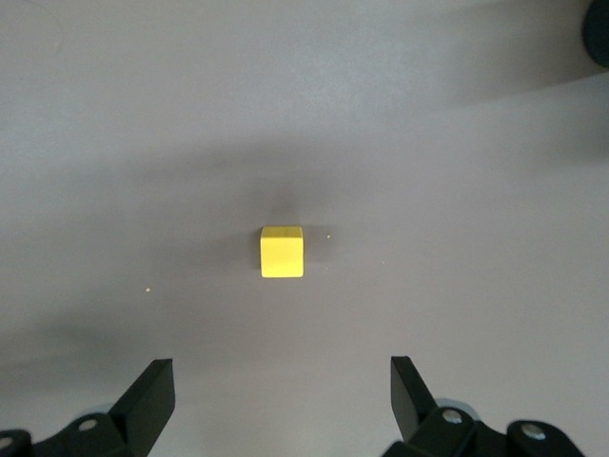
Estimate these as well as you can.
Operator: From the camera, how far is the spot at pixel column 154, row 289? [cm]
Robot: about 48.5 centimeters
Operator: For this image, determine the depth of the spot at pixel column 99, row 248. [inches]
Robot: about 18.4 inches
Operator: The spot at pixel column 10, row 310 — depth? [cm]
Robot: about 48.6 centimeters
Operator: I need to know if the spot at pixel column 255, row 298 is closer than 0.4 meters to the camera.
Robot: no
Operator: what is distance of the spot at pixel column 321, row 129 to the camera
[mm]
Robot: about 433 millimeters
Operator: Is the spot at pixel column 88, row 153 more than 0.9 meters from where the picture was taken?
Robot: no
